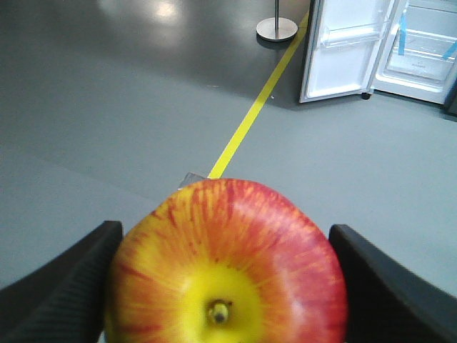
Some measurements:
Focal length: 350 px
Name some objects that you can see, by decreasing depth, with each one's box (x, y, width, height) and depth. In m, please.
1. round metal stand base: [256, 17, 42, 24], 2.332 m
2. white open refrigerator: [300, 0, 157, 104], 1.720 m

